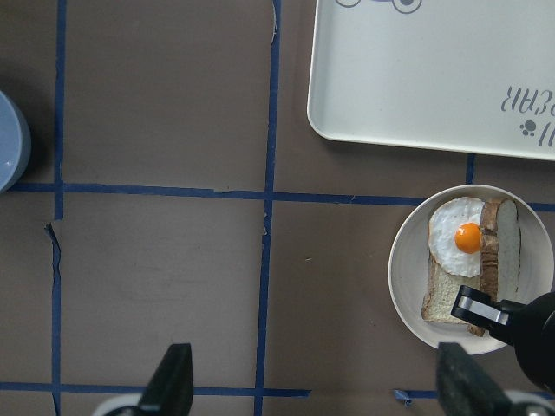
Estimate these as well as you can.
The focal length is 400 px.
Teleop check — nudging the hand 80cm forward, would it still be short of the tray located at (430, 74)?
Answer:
no
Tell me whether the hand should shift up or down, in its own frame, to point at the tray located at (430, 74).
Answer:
up
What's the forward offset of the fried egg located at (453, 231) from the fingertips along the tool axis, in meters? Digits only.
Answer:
0.298
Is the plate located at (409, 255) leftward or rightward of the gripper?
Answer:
right
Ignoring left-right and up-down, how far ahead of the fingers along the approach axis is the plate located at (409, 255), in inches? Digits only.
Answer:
12.6
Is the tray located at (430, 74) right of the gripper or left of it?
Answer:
right
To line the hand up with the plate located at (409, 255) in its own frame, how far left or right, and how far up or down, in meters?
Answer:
right: 0.140 and down: 0.033
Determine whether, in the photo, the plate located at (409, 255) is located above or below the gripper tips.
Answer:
above
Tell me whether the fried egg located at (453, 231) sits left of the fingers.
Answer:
no
